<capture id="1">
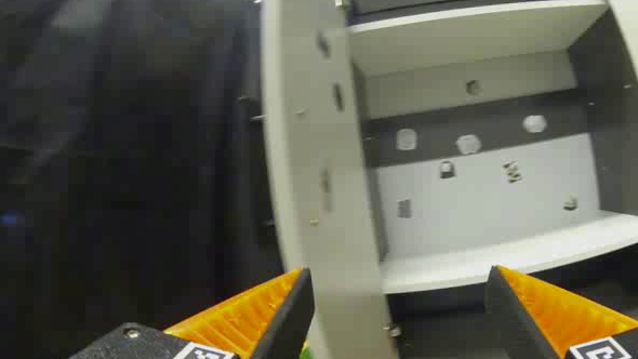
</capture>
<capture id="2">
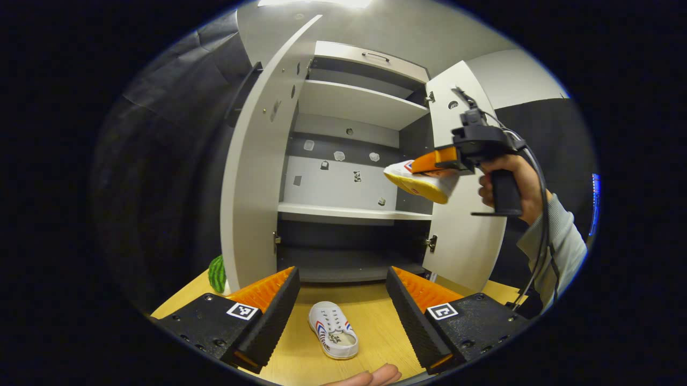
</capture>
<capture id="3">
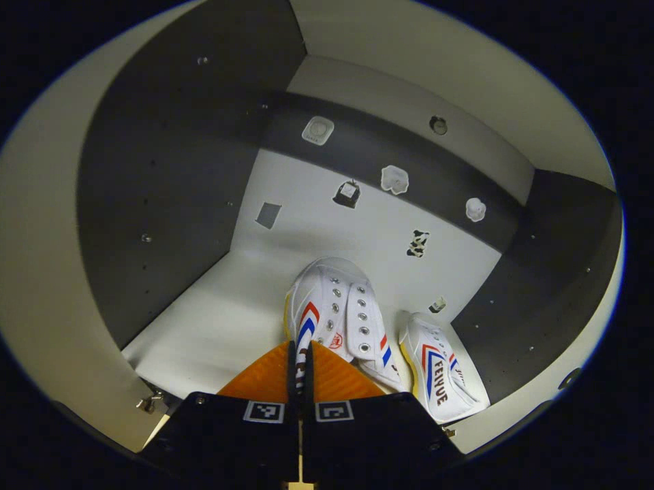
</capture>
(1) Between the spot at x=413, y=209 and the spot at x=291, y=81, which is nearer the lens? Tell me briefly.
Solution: the spot at x=291, y=81
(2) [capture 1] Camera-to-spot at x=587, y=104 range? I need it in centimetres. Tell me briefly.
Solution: It's about 51.5 centimetres away.
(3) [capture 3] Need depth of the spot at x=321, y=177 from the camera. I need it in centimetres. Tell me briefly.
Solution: Depth: 26.0 centimetres.
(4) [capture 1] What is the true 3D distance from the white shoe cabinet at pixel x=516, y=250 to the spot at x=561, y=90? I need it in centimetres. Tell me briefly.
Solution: They're about 39.8 centimetres apart.
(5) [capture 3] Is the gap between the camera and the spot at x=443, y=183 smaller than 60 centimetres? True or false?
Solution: true
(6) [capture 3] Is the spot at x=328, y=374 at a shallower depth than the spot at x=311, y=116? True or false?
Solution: true
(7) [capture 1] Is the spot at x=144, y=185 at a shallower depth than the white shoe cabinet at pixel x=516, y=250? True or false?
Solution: false
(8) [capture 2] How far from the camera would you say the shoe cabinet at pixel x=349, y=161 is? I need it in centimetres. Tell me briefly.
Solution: It's about 65.8 centimetres away.
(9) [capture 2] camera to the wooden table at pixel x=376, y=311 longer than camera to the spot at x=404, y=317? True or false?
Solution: true
